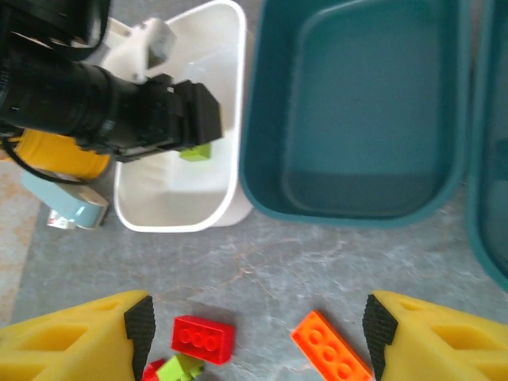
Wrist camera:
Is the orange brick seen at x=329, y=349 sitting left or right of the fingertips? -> Right
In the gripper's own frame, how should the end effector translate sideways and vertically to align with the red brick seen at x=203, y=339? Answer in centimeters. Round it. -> Left: 5 centimeters; down: 19 centimeters
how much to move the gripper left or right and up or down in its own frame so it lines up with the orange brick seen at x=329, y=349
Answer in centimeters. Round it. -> Right: 6 centimeters; down: 16 centimeters
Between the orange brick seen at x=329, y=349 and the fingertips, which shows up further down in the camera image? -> The orange brick seen at x=329, y=349
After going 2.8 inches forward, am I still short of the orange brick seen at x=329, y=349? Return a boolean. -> True
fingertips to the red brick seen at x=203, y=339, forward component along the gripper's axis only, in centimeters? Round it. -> 14 centimeters
